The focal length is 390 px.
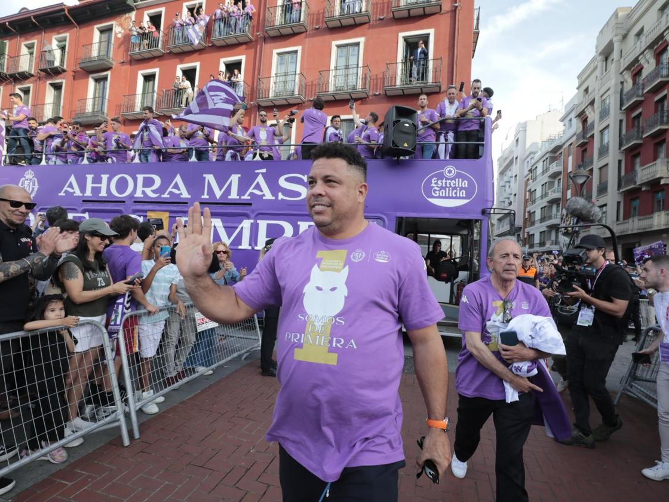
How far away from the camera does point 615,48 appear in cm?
3003

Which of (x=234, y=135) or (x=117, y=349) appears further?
(x=234, y=135)

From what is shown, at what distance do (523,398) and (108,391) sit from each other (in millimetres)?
3649

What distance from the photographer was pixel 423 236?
866 cm

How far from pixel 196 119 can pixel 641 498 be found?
8930mm

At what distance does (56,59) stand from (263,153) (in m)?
21.3

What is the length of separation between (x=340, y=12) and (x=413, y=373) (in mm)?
16081

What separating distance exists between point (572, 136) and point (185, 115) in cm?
4168

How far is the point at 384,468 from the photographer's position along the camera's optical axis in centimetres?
147

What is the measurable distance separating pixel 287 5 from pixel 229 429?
727 inches

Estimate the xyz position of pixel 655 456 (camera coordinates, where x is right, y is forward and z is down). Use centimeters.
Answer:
(305, 374, 195)

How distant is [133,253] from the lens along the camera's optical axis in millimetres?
4200

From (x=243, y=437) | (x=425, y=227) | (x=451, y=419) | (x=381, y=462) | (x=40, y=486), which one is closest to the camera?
(x=381, y=462)

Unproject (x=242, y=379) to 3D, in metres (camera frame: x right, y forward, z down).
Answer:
(-1.21, 5.12, 1.70)

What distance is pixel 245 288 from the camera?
1.80 m

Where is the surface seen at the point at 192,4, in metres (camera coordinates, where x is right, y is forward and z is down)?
(-7.14, 19.34, -12.33)

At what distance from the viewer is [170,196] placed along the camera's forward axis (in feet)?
27.9

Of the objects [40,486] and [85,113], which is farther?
[85,113]

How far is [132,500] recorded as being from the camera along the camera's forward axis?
8.45 feet

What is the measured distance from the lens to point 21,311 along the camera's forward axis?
9.43 feet

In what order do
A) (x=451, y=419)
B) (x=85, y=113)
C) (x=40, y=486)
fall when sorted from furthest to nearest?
(x=85, y=113) > (x=451, y=419) > (x=40, y=486)

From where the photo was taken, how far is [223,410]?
13.4 ft

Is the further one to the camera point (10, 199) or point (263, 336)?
point (263, 336)
